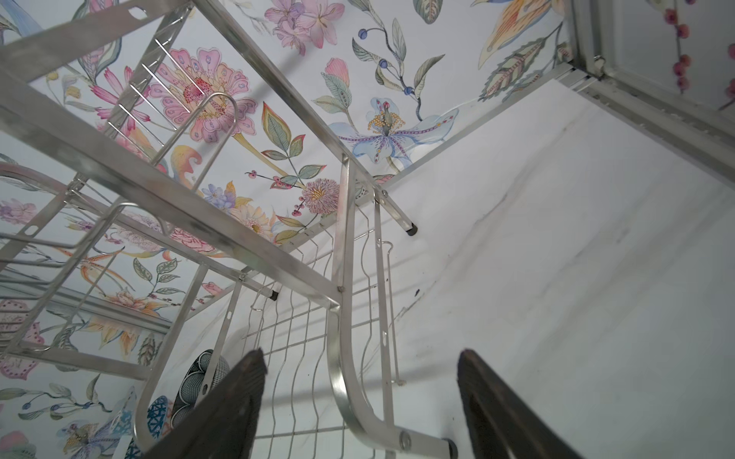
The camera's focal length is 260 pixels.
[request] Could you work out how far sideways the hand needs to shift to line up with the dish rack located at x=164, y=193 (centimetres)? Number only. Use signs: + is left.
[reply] 7.9
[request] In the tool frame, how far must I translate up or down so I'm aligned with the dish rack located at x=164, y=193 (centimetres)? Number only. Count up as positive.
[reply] 4.7
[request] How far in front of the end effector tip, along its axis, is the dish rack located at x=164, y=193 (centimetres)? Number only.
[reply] 3.9
